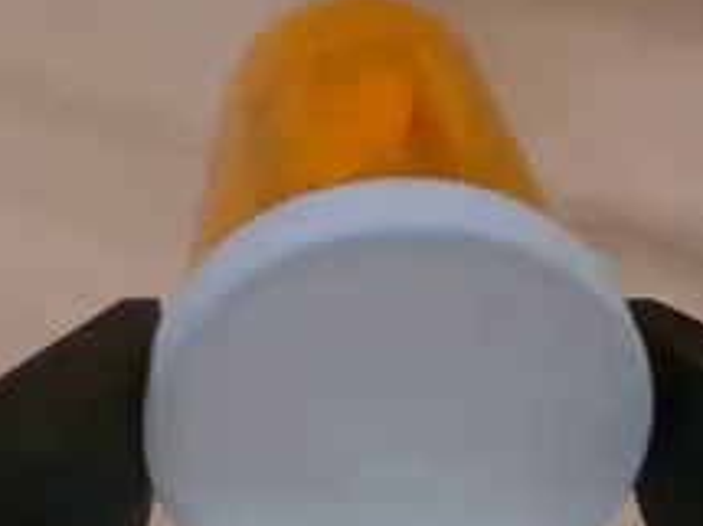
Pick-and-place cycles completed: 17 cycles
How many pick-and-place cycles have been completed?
17 cycles

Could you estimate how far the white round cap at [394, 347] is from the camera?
About 9.0 cm.

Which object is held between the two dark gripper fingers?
An orange bottle with a white lid

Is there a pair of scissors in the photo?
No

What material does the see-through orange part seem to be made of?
Translucent plastic

